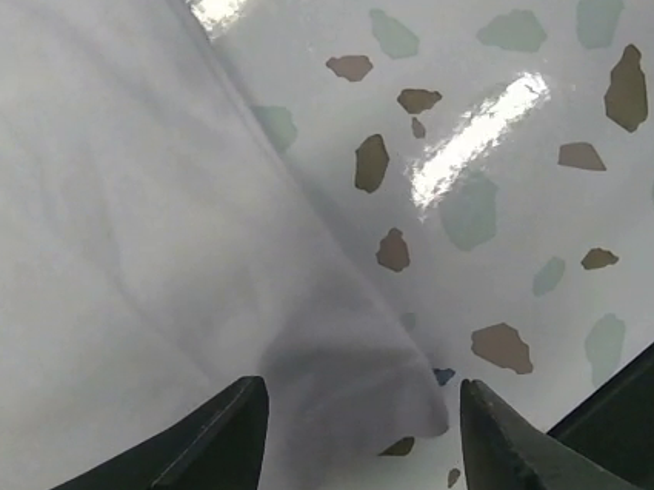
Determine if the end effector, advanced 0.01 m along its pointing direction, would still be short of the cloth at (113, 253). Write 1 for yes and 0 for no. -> 1
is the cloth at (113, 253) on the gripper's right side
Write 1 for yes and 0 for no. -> 0
